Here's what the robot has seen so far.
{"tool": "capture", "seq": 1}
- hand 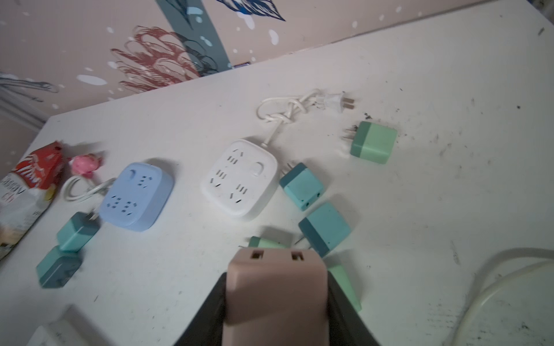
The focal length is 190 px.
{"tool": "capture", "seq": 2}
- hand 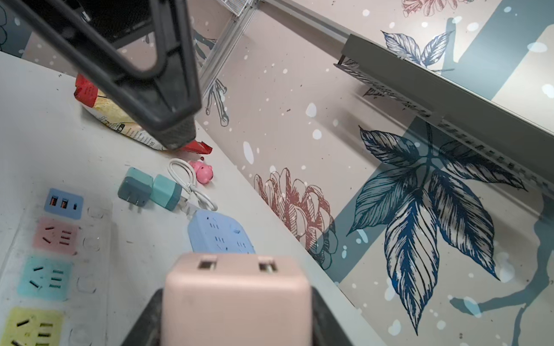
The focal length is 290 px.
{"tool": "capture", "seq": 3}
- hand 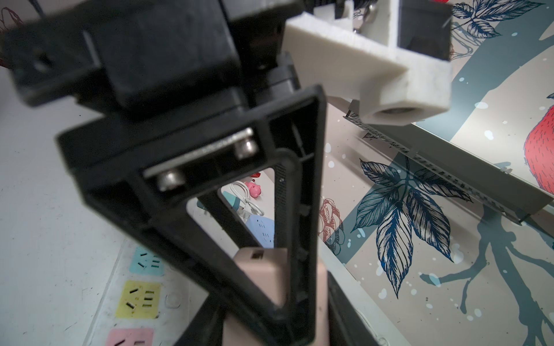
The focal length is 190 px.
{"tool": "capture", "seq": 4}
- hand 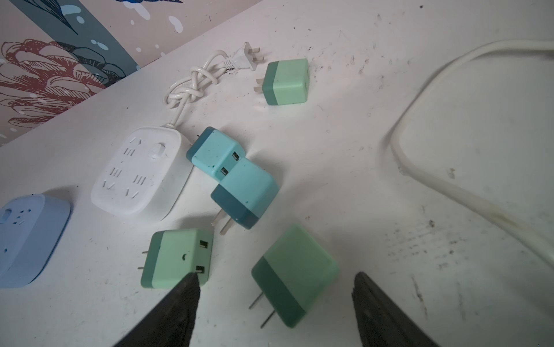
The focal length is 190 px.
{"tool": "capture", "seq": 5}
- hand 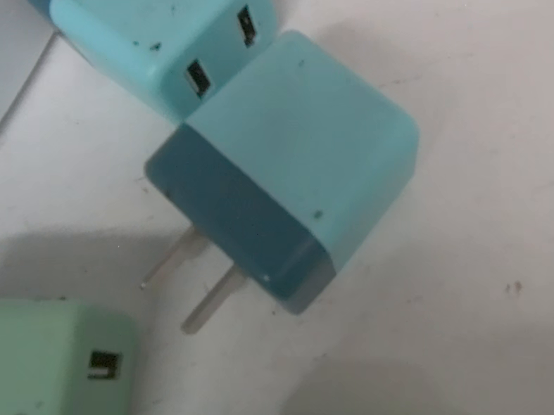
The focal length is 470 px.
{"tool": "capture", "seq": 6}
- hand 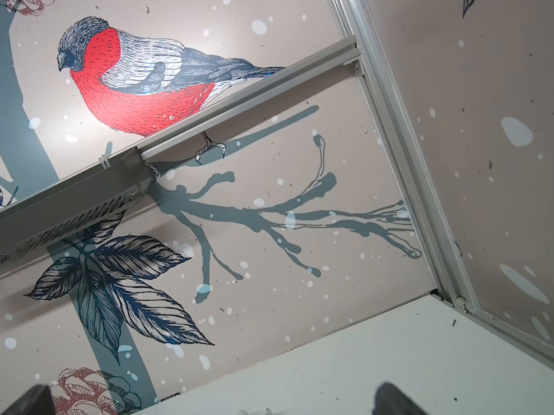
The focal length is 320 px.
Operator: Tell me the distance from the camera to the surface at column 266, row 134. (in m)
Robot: 0.591 metres.
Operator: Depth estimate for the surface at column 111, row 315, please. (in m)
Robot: 0.578 metres.
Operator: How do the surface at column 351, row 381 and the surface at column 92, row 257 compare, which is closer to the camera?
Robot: The surface at column 351, row 381.
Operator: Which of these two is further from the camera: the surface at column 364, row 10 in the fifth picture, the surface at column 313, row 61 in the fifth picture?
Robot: The surface at column 364, row 10 in the fifth picture.
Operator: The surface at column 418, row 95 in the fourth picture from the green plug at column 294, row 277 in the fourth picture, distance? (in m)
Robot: 0.183 metres.
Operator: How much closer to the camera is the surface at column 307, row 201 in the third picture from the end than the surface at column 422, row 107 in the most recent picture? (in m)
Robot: 0.349 metres.
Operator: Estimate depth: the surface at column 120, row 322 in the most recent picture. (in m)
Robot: 0.581 metres.
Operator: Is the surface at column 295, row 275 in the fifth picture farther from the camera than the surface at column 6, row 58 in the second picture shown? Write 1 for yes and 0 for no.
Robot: 0
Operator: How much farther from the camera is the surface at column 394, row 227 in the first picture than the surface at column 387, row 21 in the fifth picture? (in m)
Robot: 0.087 metres.
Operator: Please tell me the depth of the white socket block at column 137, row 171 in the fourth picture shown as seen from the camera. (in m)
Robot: 0.203 metres.
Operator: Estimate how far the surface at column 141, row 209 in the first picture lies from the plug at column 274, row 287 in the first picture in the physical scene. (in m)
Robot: 0.293 metres.
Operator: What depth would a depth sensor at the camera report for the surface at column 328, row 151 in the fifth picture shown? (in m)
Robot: 0.095 metres.
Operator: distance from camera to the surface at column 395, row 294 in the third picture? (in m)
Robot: 0.538 metres.
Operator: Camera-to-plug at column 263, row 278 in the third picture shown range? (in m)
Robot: 0.075 metres.
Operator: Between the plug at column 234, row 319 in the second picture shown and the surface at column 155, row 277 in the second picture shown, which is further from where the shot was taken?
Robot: The surface at column 155, row 277 in the second picture shown.
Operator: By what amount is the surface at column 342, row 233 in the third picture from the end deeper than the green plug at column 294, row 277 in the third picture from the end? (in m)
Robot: 0.024 metres.
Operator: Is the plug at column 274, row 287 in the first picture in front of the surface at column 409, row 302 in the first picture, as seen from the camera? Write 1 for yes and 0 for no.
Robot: 1
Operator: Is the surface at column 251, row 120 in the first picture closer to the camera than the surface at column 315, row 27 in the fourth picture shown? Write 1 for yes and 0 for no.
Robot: 0
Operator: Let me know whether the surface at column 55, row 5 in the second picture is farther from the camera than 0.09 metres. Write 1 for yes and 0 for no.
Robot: 0
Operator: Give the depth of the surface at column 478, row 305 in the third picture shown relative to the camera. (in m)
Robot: 0.448 metres.
